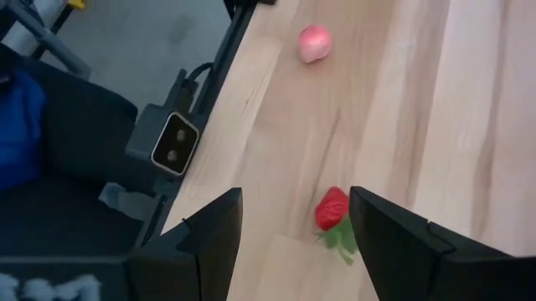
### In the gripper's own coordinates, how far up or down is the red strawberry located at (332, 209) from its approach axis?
down: 0.044 m

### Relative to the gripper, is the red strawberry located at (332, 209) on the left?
no

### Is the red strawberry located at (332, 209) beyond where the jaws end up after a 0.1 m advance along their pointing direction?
no

